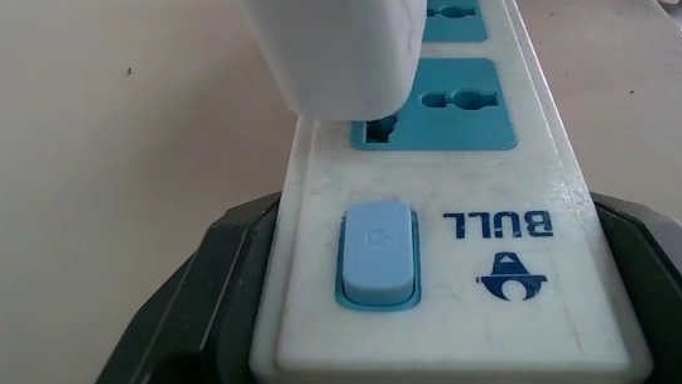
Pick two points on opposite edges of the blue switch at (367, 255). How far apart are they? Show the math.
Actual size ≈ 1.2 cm
Edge pixels: (340, 255), (417, 255)
Size in pixels = 417 − 340 = 77 px
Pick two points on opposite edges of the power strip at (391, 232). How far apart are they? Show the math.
Actual size ≈ 6.1 cm
Edge pixels: (266, 280), (576, 163)
Size in pixels = √((576 − 266)² + (280 − 163)²) = 331 px
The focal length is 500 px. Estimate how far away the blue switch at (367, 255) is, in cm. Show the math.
Distance = focal length × actual size ÷ size in pixels = 500 × 1.2 ÷ 77 = 7.8 cm
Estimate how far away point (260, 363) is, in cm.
6.9
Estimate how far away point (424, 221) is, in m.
0.085
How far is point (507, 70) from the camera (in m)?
0.119
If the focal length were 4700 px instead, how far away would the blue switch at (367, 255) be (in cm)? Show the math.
Distance = focal length × actual size ÷ size in pixels = 4700 × 1.2 ÷ 77 = 73.2 cm
